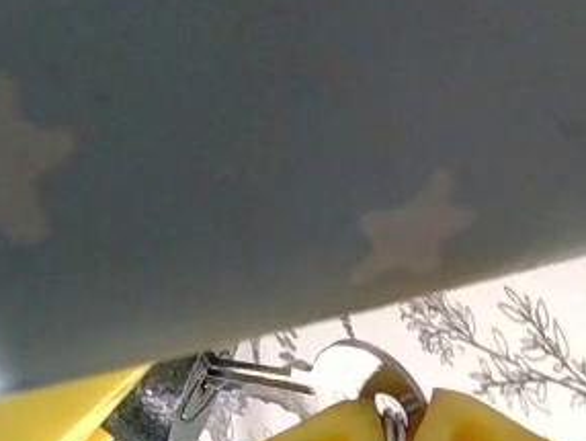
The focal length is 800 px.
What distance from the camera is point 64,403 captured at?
0.319ft

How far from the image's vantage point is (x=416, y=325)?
0.536ft

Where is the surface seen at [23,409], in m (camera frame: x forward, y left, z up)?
(0.097, 0.030, -0.021)

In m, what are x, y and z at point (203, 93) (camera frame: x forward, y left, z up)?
(0.049, 0.005, 0.008)

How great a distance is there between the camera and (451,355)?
0.155m

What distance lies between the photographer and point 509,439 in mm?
79

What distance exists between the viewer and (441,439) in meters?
0.081

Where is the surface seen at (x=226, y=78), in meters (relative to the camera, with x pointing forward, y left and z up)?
(0.049, 0.004, 0.009)

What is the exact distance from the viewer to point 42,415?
97 mm

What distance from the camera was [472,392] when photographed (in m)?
0.153

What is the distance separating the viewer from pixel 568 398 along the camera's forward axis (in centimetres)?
12.9

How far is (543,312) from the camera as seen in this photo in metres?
0.128
